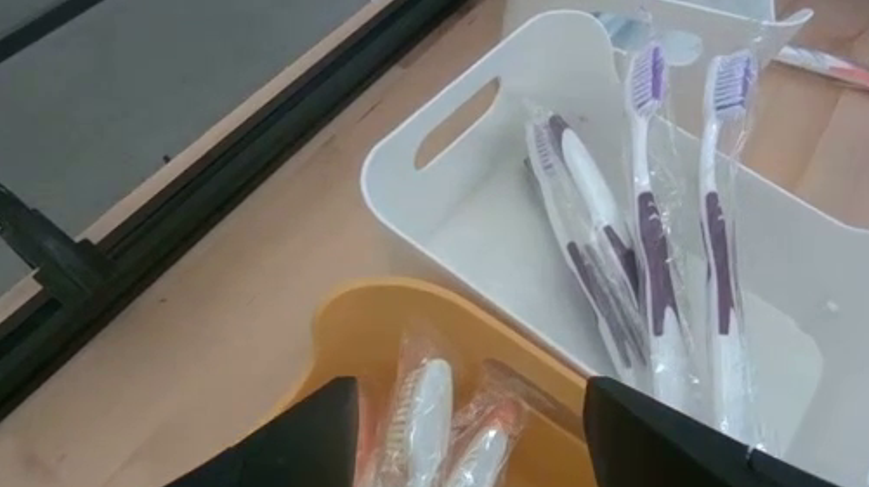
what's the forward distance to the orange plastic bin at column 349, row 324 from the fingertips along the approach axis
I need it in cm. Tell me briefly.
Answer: About 6.6 cm.
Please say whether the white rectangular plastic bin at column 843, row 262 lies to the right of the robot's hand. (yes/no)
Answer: Yes.
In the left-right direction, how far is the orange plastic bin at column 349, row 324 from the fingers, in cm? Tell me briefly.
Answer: It's 3.6 cm to the left.
